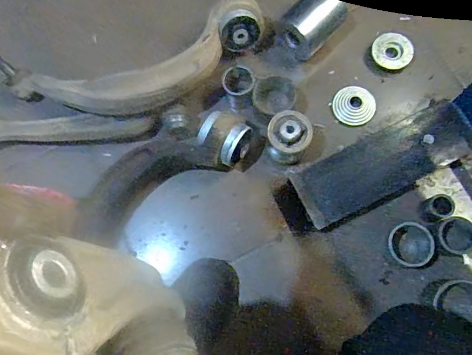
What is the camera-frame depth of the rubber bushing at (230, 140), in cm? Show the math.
Opposite edges: (204, 119), (245, 156)
Actual span across the line of sight ≈ 9.1 cm
Apparent span = √((245 - 204)² + (156 - 119)²) = 55 px
Focal length ≈ 390 px
Distance from the camera = focal length × actual span / apparent span = 390 × 9.1 / 55 = 64.5 cm
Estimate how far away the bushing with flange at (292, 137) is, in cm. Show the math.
Opposite edges: (290, 109), (290, 164)
Actual span across the line of sight ≈ 9.2 cm
Apparent span = 164 - 109 = 55 px
Distance from the camera = focal length × actual span / apparent span = 390 × 9.2 / 55 = 65.2 cm
